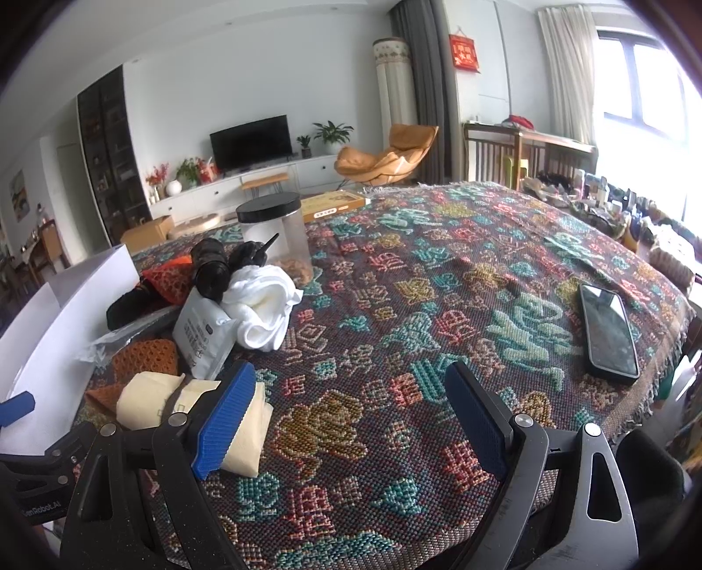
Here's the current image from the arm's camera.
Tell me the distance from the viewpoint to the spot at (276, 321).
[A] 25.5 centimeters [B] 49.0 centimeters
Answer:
[A] 25.5 centimeters
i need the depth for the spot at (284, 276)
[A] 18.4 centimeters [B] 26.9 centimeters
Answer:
[B] 26.9 centimeters
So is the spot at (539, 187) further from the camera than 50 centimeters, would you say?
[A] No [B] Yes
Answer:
[B] Yes
